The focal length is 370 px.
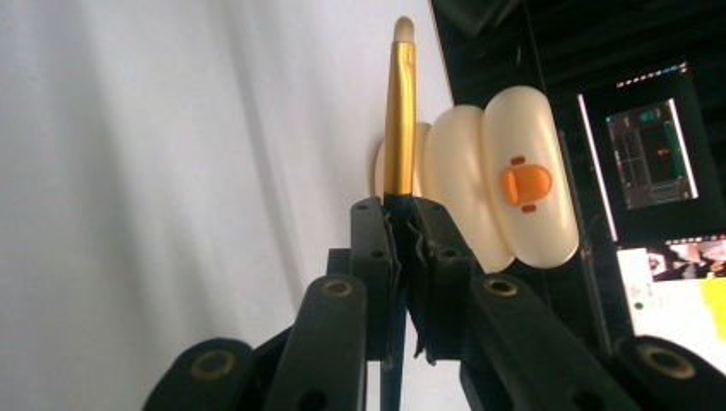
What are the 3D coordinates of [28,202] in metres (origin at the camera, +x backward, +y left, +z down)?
(-0.082, 0.074, 0.000)

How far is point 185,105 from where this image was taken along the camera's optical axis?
0.399ft

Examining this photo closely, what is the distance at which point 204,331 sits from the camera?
114mm

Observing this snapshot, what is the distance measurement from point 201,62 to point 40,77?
1.99 inches

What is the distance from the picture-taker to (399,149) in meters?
0.090

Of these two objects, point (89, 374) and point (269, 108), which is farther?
point (269, 108)

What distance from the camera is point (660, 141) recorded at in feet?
4.565

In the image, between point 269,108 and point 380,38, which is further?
point 380,38

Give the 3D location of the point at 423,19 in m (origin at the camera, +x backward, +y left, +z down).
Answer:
(-0.394, -0.065, -0.197)

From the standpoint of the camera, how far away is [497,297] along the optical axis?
65mm

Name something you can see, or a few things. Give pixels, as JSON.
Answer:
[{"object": "pen", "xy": [398, 110]}]

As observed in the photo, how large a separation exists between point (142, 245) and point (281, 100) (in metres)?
0.089

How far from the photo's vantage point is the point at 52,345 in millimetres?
82

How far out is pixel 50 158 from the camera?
0.087m

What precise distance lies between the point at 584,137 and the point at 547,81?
490 mm

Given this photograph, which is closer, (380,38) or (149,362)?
(149,362)

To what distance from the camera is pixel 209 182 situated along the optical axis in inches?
4.90
